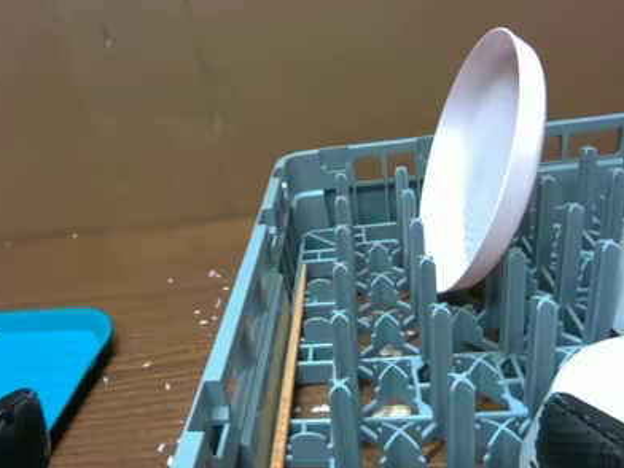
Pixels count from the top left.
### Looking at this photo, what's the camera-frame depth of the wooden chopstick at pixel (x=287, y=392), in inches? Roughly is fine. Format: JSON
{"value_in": 13}

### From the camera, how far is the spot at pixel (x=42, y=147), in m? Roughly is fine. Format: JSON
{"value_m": 0.62}

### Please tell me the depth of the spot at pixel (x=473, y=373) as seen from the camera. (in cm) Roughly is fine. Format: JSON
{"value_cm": 32}

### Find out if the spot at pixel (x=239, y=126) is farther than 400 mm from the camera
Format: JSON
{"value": true}

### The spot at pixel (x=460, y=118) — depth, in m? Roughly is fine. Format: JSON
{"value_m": 0.42}

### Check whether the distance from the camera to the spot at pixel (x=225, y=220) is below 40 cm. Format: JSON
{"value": false}

